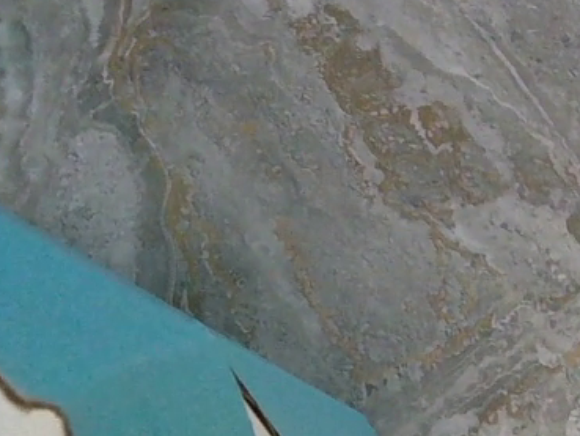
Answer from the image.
The photo places point [521, 238] at a depth of 22.1cm.
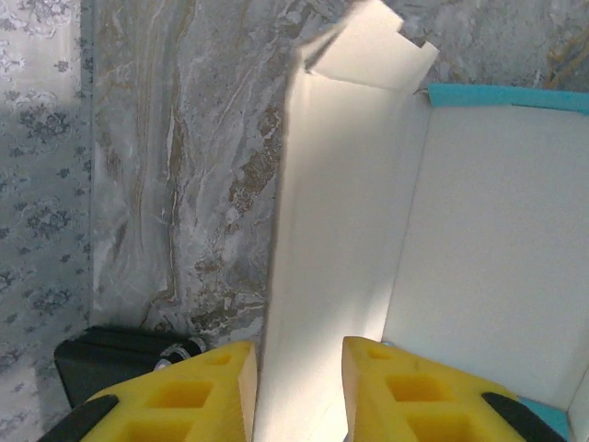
The photo places point [156, 211] at a depth of 37.3cm.
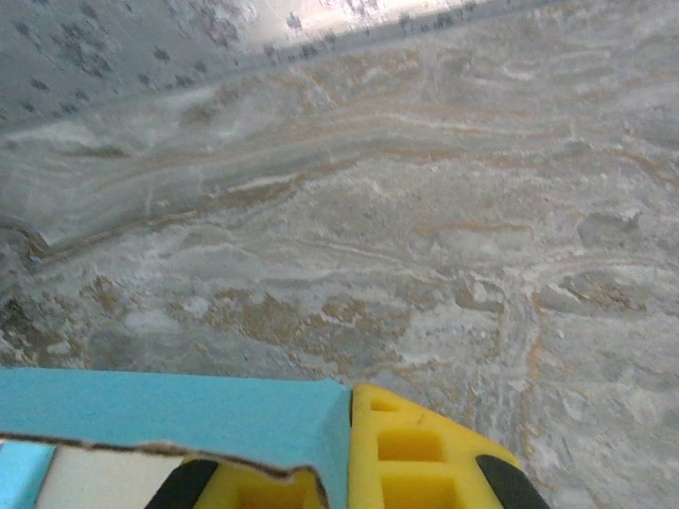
The photo places point [502, 167] at a depth of 25.7cm.
